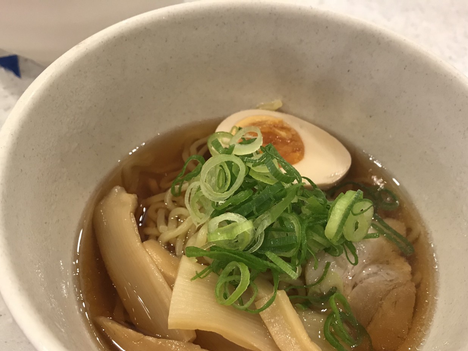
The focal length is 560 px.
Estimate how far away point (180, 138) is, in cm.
24.5
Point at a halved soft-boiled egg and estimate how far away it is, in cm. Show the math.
Position in the image: (297, 143)
Opposite edges: (236, 113), (347, 170)
Apparent size = sqrt((347 - 236)^2 + (170 - 113)^2) = 125 px
Actual size ≈ 5.2 cm
Depth = focal length * actual size / apparent size = 560 * 5.2 / 125 = 23.3 cm
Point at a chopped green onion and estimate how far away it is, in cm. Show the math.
Position in the image: (341, 213)
Opposite edges: (327, 238), (352, 191)
Apparent size = sqrt((352 - 327)^2 + (238 - 191)^2) = 53 px
Actual size ≈ 1.8 cm
Depth = focal length * actual size / apparent size = 560 * 1.8 / 53 = 19.0 cm
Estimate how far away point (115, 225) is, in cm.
21.0
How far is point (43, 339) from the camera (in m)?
0.14
